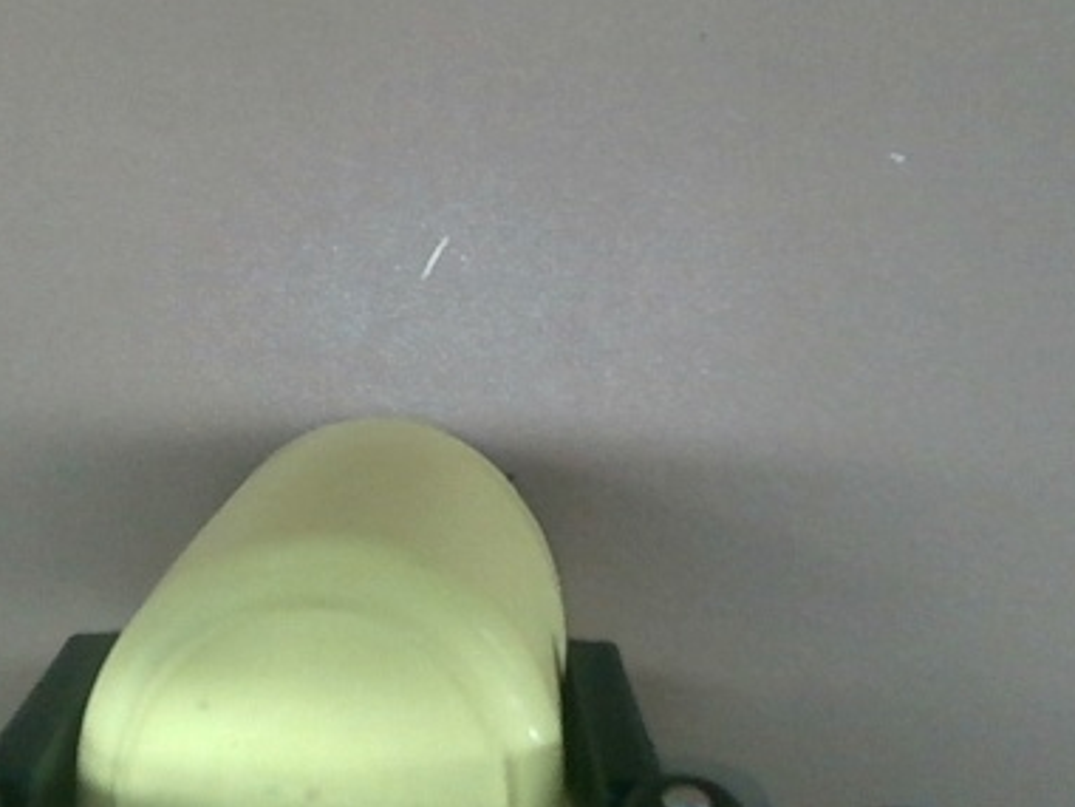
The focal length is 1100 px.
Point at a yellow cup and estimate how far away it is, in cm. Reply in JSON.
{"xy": [318, 760], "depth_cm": 12.6}
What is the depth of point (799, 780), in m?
0.200
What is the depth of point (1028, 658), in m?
0.200
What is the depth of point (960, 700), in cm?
20.0
